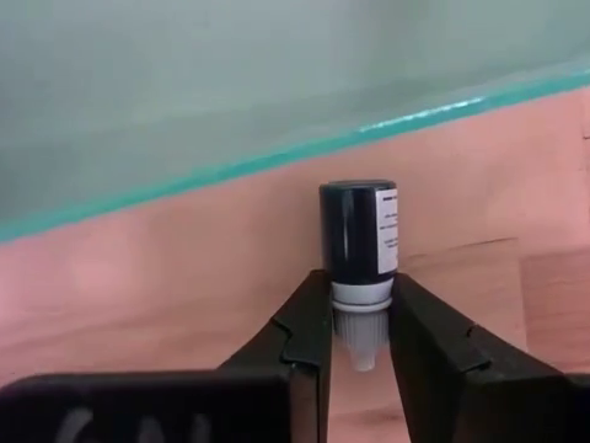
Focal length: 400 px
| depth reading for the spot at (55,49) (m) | 0.102 |
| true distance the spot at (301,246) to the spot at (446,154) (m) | 0.045 |
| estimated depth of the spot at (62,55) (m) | 0.102 |
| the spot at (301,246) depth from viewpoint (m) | 0.106 |
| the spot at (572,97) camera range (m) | 0.098 |
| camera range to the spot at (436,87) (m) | 0.099 |
